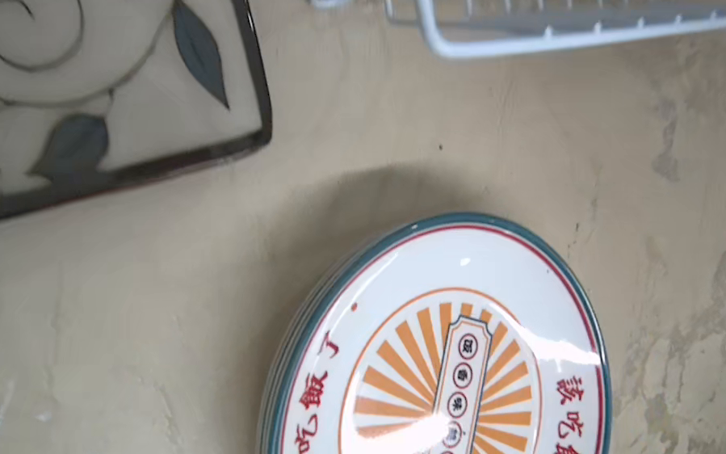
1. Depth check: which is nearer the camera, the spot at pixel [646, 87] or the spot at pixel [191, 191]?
The spot at pixel [191, 191].
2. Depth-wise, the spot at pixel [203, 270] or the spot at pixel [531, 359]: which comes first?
The spot at pixel [203, 270].
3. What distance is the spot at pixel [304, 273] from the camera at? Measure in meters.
0.259 metres.
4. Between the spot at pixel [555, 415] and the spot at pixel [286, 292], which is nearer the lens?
The spot at pixel [286, 292].
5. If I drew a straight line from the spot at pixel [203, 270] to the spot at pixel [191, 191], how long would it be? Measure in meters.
0.032 metres.
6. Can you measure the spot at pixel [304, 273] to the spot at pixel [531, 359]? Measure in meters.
0.136 metres.
